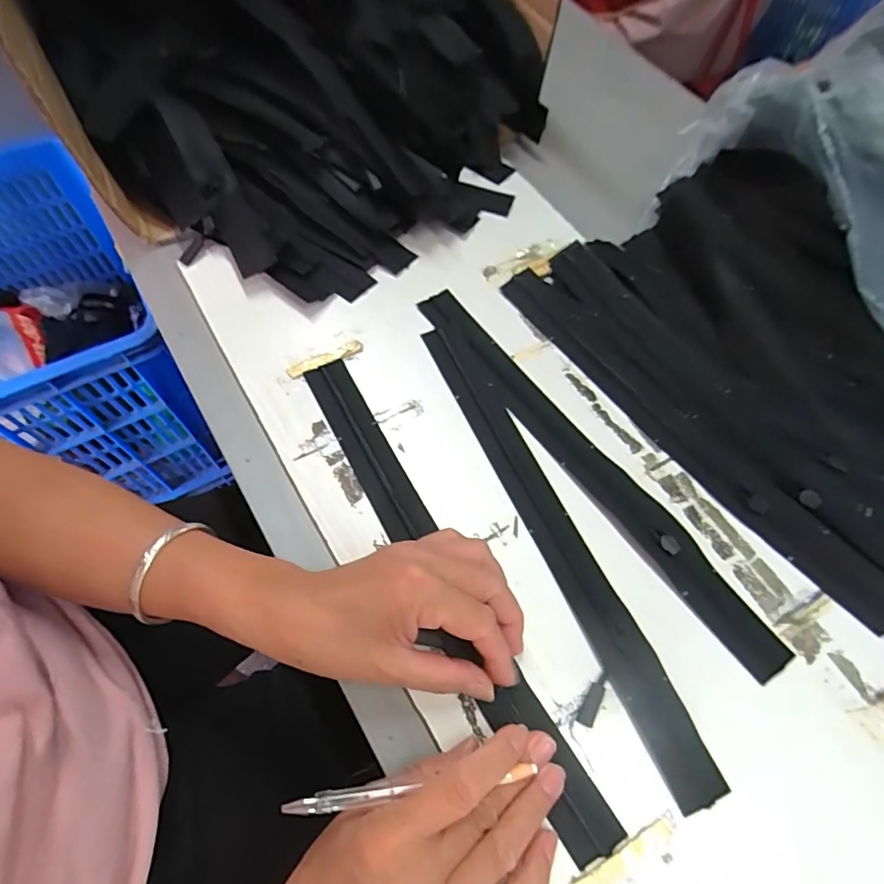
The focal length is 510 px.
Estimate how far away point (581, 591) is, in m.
0.33
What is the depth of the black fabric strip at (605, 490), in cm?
35.2
